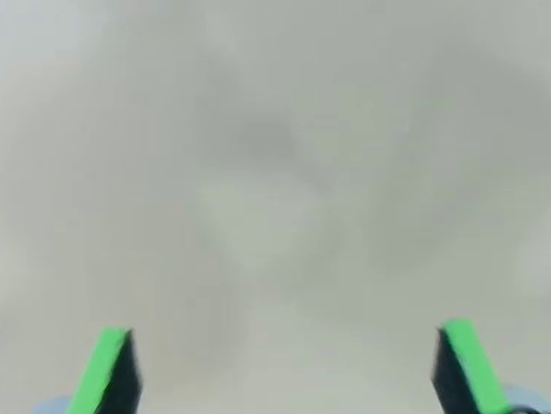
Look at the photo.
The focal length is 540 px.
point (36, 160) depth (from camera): 0.355 meters
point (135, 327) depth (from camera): 0.355 meters
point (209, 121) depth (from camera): 0.363 meters
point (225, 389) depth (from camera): 0.357 meters
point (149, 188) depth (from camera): 0.359 meters
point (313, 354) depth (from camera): 0.362 meters
